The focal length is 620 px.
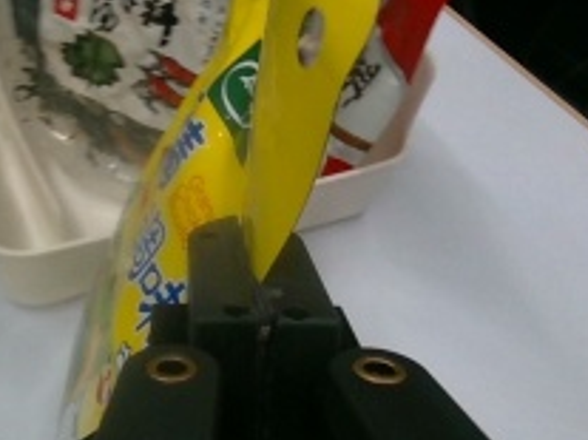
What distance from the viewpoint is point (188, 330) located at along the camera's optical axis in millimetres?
77

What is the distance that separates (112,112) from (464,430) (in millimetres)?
257

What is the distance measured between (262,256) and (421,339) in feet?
0.78

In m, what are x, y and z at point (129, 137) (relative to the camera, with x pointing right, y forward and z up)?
(-0.080, 0.294, 0.040)

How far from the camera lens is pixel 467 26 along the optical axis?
562 millimetres

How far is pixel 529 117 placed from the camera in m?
0.48

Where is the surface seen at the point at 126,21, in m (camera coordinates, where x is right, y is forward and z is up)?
(-0.072, 0.261, 0.086)

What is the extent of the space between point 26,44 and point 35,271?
4.72 inches

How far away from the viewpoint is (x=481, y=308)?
33.9 centimetres

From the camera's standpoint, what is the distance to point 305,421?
0.08 meters

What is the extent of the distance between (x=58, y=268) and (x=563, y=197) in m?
0.32

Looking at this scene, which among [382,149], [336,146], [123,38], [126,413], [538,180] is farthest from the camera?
[538,180]

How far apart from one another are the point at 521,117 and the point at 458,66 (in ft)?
0.22

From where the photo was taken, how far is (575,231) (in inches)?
15.76

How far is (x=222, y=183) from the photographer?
0.12 m

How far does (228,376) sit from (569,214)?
375 millimetres

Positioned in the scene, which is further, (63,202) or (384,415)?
(63,202)

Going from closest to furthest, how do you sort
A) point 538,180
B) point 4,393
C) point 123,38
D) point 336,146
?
point 4,393 → point 123,38 → point 336,146 → point 538,180

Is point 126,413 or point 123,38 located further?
point 123,38

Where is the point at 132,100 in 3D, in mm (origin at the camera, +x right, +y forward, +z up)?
(-75, 281, 56)

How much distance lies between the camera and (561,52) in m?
1.55

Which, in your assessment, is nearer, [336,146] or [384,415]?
[384,415]

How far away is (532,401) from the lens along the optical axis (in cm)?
30.7
